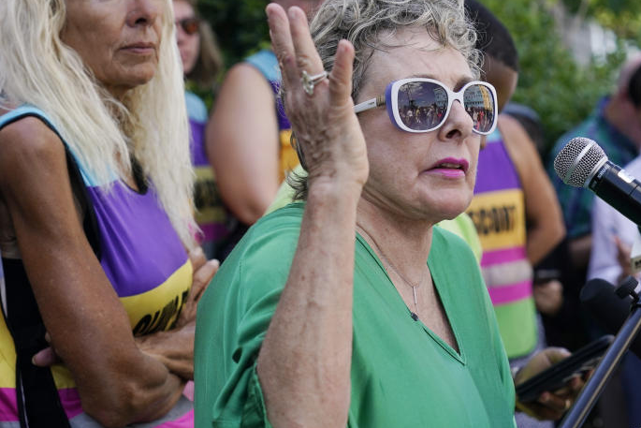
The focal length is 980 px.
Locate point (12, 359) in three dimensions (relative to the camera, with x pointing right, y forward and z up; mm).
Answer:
(-718, 2309, -338)

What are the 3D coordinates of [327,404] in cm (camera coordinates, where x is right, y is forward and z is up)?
(1, 150, -29)

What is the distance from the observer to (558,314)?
4861 millimetres

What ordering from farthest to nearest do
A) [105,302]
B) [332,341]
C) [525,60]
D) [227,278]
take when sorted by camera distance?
[525,60] → [105,302] → [227,278] → [332,341]

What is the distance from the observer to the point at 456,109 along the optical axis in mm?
1914

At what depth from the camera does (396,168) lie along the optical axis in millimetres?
1909

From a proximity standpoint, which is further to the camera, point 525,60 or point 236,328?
point 525,60

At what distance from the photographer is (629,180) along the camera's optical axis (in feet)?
6.26

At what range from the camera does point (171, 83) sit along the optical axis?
9.44 feet

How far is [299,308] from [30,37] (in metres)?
1.39

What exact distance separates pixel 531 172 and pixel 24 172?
2815mm

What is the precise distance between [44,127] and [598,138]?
3649 mm

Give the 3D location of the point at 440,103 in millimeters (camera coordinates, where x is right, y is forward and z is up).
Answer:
(233, 1892, 215)

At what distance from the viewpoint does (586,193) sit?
4.86 meters

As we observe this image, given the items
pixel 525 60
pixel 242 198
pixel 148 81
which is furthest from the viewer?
pixel 525 60

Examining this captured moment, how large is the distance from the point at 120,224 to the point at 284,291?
0.98m

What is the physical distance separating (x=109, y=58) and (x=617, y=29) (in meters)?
12.6

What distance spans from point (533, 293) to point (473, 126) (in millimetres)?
2882

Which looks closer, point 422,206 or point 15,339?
point 422,206

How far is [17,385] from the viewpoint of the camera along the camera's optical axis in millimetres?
2297

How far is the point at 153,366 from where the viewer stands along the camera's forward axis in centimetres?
236

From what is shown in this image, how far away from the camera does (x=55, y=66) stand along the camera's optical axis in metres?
2.50

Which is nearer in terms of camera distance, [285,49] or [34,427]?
[285,49]
